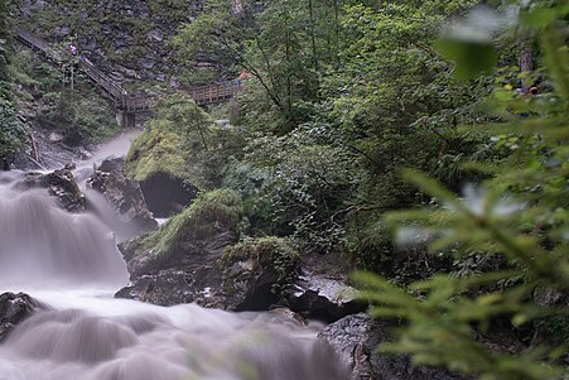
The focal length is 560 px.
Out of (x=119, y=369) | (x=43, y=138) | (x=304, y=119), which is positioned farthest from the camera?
(x=43, y=138)

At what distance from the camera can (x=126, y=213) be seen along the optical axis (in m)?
16.6

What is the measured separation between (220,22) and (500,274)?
46.8 ft

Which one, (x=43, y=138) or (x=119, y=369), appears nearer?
(x=119, y=369)

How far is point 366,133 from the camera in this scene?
9.56 meters

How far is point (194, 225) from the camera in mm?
11399

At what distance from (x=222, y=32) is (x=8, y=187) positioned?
749cm

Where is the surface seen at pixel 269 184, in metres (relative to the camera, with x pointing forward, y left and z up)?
(10.76, 0.31, 0.08)

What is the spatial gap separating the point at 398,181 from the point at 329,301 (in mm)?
2329

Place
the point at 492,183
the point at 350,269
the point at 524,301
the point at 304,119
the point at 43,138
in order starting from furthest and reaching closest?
the point at 43,138, the point at 304,119, the point at 350,269, the point at 524,301, the point at 492,183

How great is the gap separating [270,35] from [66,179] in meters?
7.29

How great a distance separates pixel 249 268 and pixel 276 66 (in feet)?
17.8

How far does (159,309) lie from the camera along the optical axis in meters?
9.92

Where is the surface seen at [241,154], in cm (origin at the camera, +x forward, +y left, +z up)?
(1322, 104, 81)

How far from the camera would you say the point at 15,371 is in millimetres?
7336

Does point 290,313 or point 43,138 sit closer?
point 290,313

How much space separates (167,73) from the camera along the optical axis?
35185mm

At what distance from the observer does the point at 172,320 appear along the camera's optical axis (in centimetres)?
945

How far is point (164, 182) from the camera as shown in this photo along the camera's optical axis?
16.5m

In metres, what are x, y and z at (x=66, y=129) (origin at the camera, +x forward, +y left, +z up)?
(26.94, 10.77, 2.98)

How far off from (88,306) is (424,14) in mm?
7297

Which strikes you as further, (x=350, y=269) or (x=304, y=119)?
(x=304, y=119)

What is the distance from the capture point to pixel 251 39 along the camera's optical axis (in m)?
15.0
